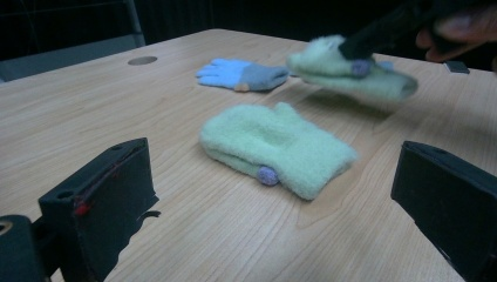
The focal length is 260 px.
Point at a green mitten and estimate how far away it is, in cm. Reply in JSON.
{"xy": [259, 138], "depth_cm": 20.0}
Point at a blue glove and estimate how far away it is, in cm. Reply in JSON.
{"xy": [240, 75], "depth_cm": 33.2}
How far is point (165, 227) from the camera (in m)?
0.156
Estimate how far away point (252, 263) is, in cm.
13.5
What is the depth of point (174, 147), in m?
0.225
